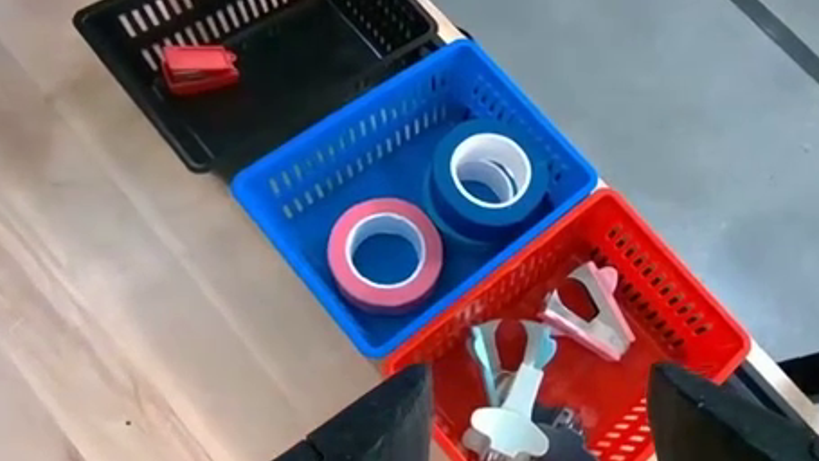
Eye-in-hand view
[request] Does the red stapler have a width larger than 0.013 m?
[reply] yes
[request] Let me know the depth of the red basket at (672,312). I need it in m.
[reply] 0.32 m
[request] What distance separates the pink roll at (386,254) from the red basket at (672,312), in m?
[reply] 0.16 m
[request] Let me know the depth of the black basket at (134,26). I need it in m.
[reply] 0.31 m
